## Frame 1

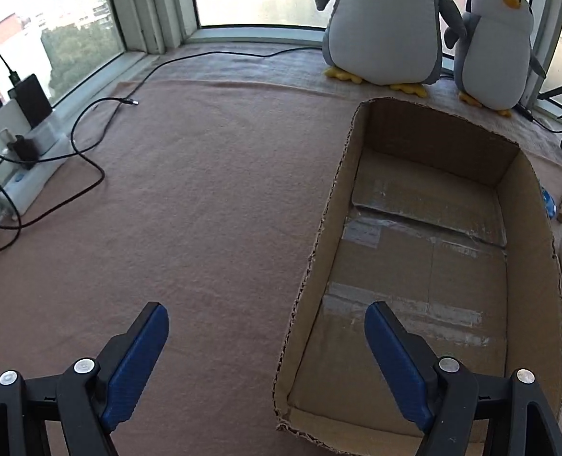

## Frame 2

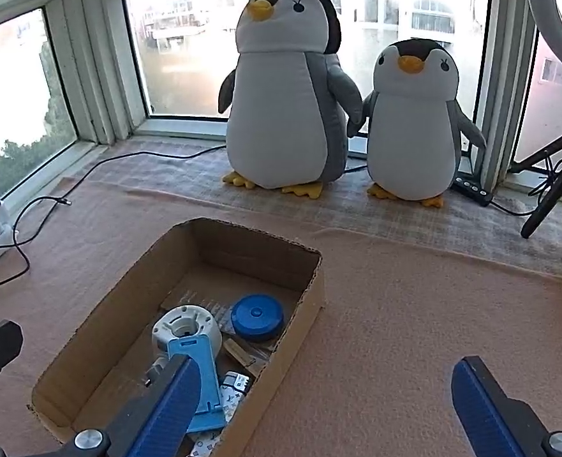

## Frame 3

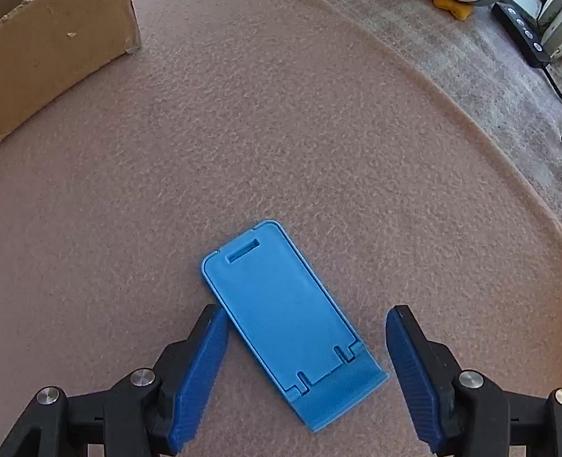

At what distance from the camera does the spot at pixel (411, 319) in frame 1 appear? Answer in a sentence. Its depth is about 7.2 inches.
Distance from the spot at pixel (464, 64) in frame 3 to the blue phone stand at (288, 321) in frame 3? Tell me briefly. Approximately 7.6 inches.
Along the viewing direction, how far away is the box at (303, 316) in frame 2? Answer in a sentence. Its depth is about 13.2 inches.
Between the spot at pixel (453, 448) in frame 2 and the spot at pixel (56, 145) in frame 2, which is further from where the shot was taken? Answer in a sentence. The spot at pixel (56, 145) in frame 2 is the more distant one.
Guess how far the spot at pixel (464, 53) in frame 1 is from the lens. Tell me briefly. 12.7 inches from the camera.
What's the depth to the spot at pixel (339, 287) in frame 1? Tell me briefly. About 7.9 inches from the camera.
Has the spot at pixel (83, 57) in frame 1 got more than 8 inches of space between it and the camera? yes
